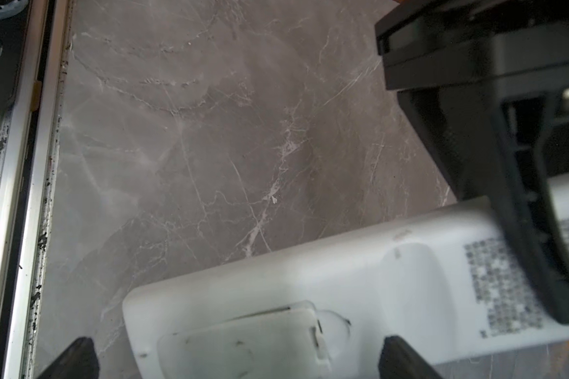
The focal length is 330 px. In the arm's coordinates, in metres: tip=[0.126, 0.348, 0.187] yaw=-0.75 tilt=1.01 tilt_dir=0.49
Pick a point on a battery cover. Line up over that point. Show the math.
Battery cover: pixel (243, 351)
Going straight down, the gripper lands at: (204, 350)
Error right in the picture ~ 0.011 m
Error up in the picture ~ 0.000 m
Picture right, in the arm's axes = (cos(yaw), sin(yaw)) = (cos(-0.75), sin(-0.75)) = (0.732, -0.682)
Picture up, in the arm's axes = (-sin(yaw), cos(yaw)) = (0.682, 0.732)
Move = error right * picture right + error up * picture up = 0.011 * (0.732, -0.682) + 0.000 * (0.682, 0.732) = (0.008, -0.008) m
Goal = tip + move = (0.126, 0.348) + (0.008, -0.008) = (0.134, 0.340) m
Distance to move = sqrt(0.008**2 + (-0.008)**2) = 0.011 m
Lined up before moving (within 0.02 m)? 0.011 < 0.02, so yes
